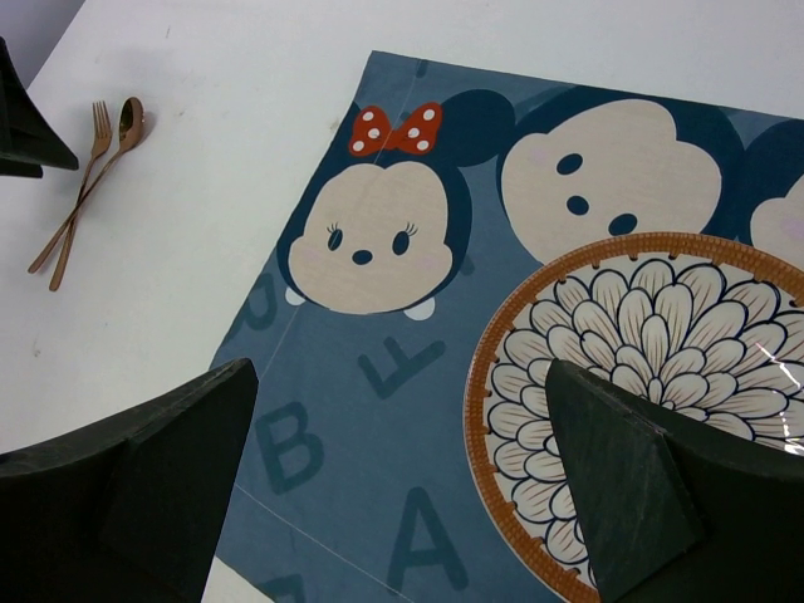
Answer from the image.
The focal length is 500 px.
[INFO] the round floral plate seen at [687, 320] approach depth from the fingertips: 4 inches
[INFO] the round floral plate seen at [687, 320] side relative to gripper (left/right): Right
